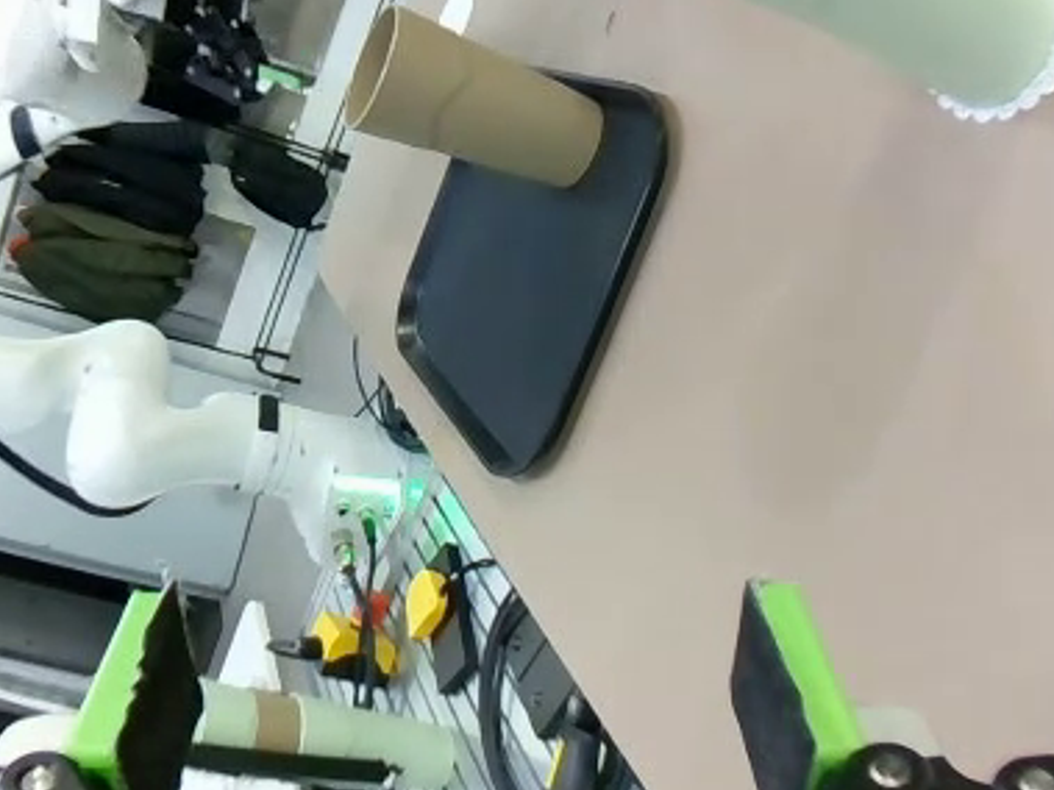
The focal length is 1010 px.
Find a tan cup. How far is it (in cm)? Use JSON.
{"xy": [429, 87], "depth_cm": 60.3}
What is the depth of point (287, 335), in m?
4.673
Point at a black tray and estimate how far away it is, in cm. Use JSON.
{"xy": [524, 265], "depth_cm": 71.5}
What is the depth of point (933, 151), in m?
0.384
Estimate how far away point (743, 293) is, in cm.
48.3
